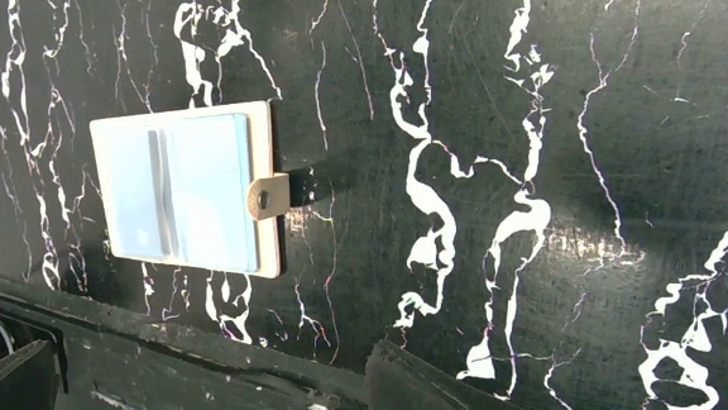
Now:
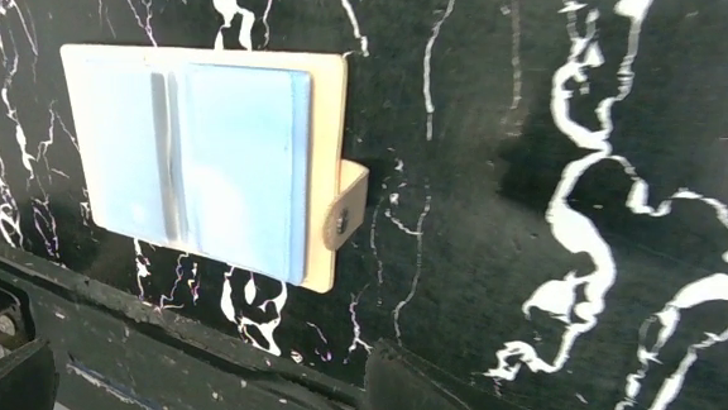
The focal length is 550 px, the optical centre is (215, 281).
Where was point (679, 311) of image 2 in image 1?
[500, 245]
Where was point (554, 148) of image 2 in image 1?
[400, 142]
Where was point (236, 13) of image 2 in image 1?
[201, 84]
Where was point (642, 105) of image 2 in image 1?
[441, 105]
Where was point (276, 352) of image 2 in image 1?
[248, 341]
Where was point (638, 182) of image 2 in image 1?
[453, 156]
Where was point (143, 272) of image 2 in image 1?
[149, 291]
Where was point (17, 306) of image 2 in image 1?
[53, 343]
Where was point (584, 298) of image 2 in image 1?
[442, 247]
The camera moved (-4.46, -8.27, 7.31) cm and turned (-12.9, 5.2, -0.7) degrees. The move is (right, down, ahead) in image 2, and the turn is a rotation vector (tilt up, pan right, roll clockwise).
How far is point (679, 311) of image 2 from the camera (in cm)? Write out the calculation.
In image 1: (500, 245)
Lens distortion: small
Without the rotation = (500, 245) rotated by (12.9, -5.2, 0.7) degrees = (450, 124)
Shift in x = 450 - 679 = -229 px
Pixels from centre = 450 - 215 = 235 px
Depth = (focal length × move right - pixels from centre × move ahead) / shift = (550 × (-4.46) - 235 × 7.31) / (-229) = (-2453 - 1717.85) / (-229) = -4170.85 / (-229) = 18.2 cm
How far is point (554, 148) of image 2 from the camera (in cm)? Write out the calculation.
In image 1: (400, 142)
Lens distortion: small
Without the rotation = (400, 142) rotated by (12.9, -5.2, 0.7) degrees = (362, 8)
Shift in x = 362 - 554 = -192 px
Pixels from centre = 362 - 215 = 147 px
Depth = (focal length × move right - pixels from centre × move ahead) / shift = (550 × (-4.46) - 147 × 7.31) / (-192) = (-2453 - 1074.57) / (-192) = -3527.57 / (-192) = 18.4 cm
